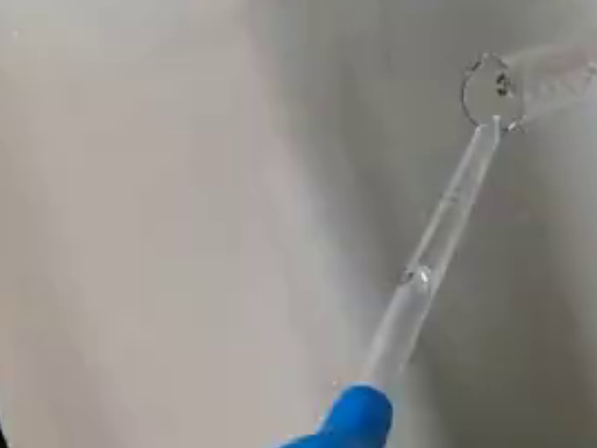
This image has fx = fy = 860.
**Question:** Checking: how far is pixel (38, 415) from pixel (83, 18) (centimetres)? Round it.
**Answer:** 64

**Question:** Which of the two, pixel (265, 191) or pixel (127, 307), is further from the camera?
**Answer:** pixel (127, 307)

**Question:** How far into the scene is pixel (112, 125), counting from the camera (centimetres)? Round it.
**Answer:** 95

**Question:** Give me the range from the camera to pixel (83, 18). Report lengths in centimetres. Round it.
**Answer:** 92

**Question:** How far away from the viewer does pixel (38, 415) sit (centimetres)? Round it.
**Answer:** 129

**Question:** Kindly provide the distance between pixel (81, 384) and pixel (127, 307). Report lengths in centimetres. Round it.
**Answer:** 20

**Question:** Tell me the distance between the camera and pixel (81, 384). Report lengths in centimetres. Round it.
**Answer:** 117

